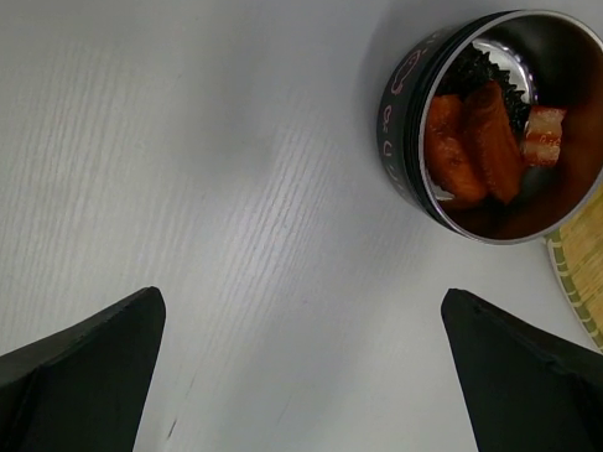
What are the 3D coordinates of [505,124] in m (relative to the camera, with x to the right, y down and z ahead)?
(0.114, -0.056, 0.266)

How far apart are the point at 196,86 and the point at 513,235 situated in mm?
191

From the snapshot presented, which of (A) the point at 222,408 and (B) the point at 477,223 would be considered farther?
(A) the point at 222,408

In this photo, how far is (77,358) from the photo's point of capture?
0.309 ft

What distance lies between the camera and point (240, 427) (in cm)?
32.9

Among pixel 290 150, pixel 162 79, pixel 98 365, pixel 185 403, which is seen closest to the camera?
pixel 98 365

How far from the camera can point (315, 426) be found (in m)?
0.342

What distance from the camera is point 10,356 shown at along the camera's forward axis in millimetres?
93

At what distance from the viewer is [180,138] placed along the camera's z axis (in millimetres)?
267

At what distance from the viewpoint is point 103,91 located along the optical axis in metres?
0.253

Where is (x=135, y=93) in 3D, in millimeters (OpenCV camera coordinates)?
(-87, -69, 256)

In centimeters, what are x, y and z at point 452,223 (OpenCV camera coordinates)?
(7.7, -0.1, 24.5)

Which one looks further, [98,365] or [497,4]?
[497,4]

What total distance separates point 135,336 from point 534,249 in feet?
0.980

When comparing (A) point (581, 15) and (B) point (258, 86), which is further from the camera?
(A) point (581, 15)

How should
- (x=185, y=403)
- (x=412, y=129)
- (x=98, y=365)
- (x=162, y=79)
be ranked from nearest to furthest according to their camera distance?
(x=98, y=365)
(x=412, y=129)
(x=162, y=79)
(x=185, y=403)

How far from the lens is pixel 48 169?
0.257m

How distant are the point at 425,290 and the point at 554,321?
0.385 feet

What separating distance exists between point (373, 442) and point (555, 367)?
30.7 centimetres

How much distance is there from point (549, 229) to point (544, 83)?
3.54 inches

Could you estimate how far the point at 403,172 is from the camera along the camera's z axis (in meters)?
0.259

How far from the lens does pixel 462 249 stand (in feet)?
1.071

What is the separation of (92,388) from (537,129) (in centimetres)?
27.0
